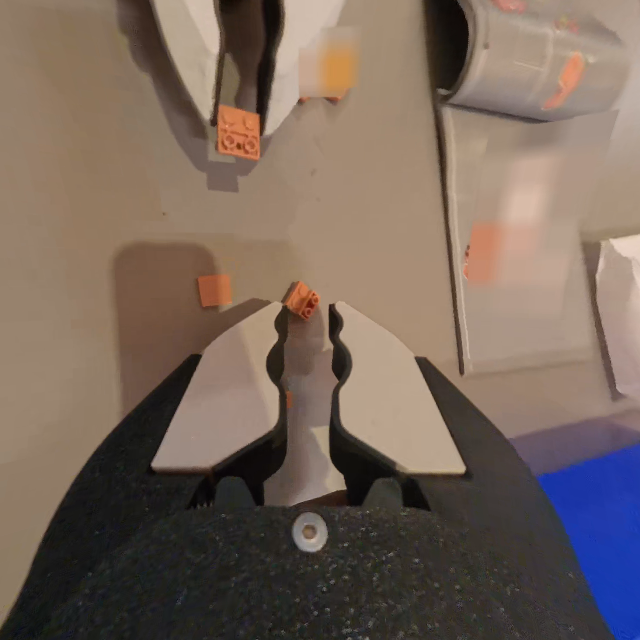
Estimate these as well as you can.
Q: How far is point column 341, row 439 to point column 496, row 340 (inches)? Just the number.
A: 7.4
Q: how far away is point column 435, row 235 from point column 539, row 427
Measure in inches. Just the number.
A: 6.3
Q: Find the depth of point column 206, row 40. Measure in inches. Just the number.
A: 3.8
